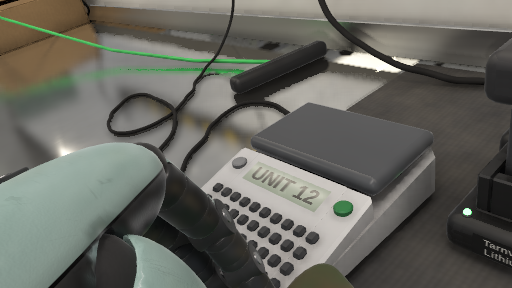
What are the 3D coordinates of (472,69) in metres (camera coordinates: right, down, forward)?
(0.263, -0.090, 0.525)

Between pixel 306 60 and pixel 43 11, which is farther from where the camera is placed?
pixel 43 11

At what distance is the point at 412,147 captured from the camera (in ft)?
1.009

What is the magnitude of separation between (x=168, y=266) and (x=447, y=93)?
0.459 metres

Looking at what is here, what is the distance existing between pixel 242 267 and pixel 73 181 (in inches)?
4.05

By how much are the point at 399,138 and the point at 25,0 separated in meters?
1.253

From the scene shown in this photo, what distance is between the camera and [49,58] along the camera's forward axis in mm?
1023

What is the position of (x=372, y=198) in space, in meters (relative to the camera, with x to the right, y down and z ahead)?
(0.081, 0.038, 0.302)

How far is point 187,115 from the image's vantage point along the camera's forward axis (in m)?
0.574

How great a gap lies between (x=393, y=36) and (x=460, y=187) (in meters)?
0.313

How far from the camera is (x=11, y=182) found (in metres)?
0.087

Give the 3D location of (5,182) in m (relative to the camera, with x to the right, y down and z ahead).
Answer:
(-0.051, 0.008, 0.089)

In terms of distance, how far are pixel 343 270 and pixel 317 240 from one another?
0.026 m

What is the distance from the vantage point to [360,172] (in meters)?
0.293

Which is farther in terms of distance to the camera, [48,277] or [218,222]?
[218,222]

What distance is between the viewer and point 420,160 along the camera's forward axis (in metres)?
0.319

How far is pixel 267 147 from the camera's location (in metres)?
0.353

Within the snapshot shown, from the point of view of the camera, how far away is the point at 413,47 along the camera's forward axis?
1.900ft

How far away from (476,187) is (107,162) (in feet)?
0.890

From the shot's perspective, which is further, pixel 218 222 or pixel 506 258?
pixel 506 258

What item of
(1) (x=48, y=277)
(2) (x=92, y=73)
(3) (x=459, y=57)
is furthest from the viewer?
(2) (x=92, y=73)

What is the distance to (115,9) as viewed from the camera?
1.203m

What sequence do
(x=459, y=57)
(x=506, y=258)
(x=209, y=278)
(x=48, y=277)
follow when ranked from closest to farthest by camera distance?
(x=48, y=277) → (x=209, y=278) → (x=506, y=258) → (x=459, y=57)
